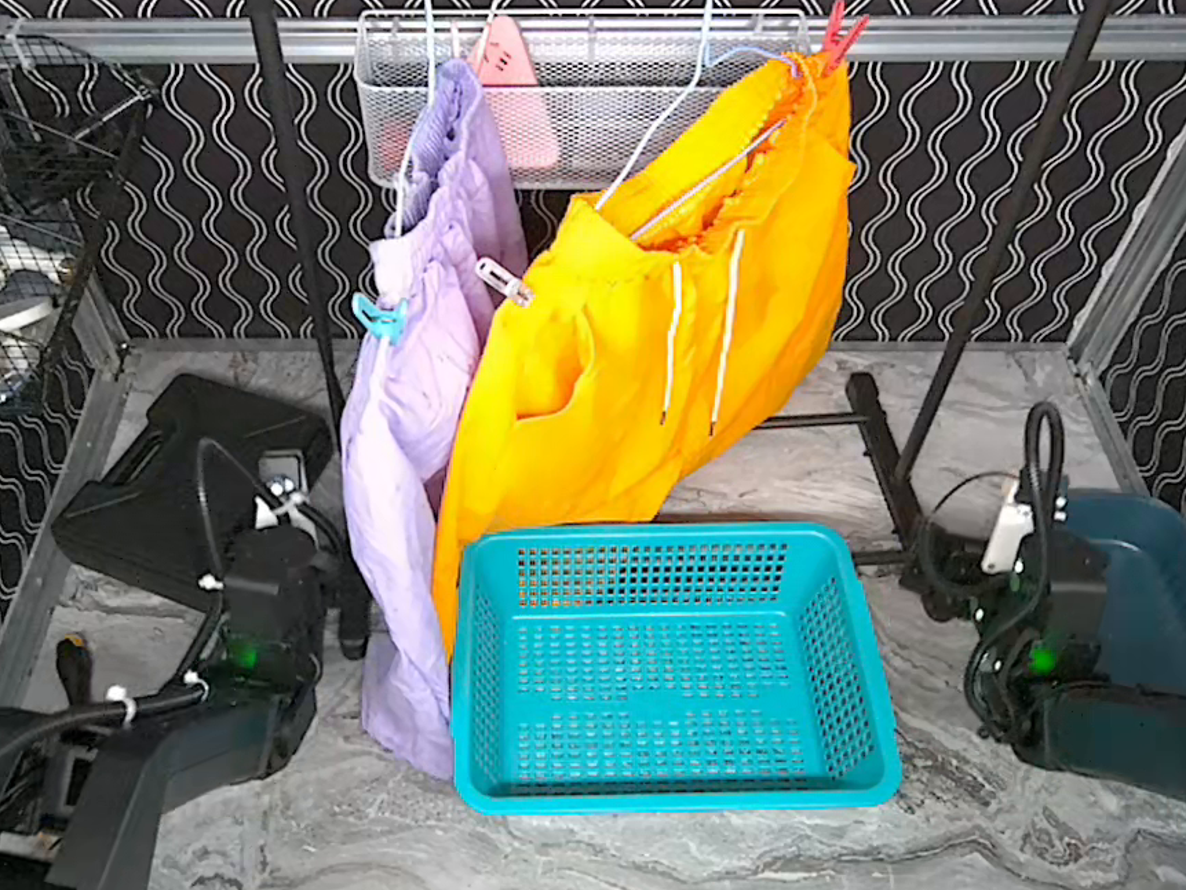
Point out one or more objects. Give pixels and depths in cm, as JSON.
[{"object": "red clothespin", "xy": [839, 43], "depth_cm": 79.1}, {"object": "orange shorts", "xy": [663, 328], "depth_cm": 80.1}, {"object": "white clothespin", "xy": [485, 267], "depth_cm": 62.9}, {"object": "teal clothespin", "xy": [378, 320], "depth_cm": 57.5}, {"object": "lilac shorts", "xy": [398, 391], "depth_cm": 62.7}, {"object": "teal plastic basket", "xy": [602, 668], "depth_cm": 97.2}]
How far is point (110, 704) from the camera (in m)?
0.535
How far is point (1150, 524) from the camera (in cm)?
100.6
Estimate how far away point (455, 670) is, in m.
0.853
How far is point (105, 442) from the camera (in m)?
1.156
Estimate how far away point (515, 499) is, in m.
0.778
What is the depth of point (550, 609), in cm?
99.3
